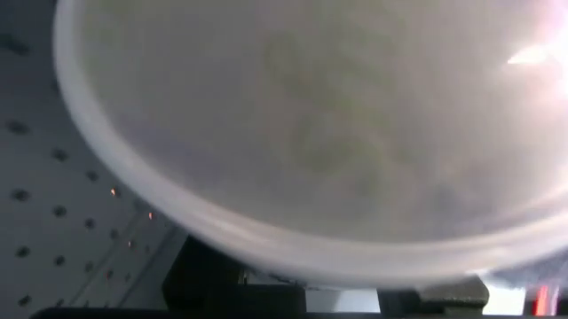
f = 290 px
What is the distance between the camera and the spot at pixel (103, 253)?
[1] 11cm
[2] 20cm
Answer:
2
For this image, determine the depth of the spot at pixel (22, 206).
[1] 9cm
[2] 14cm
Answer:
2
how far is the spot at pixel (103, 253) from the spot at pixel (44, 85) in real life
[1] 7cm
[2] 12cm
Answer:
2
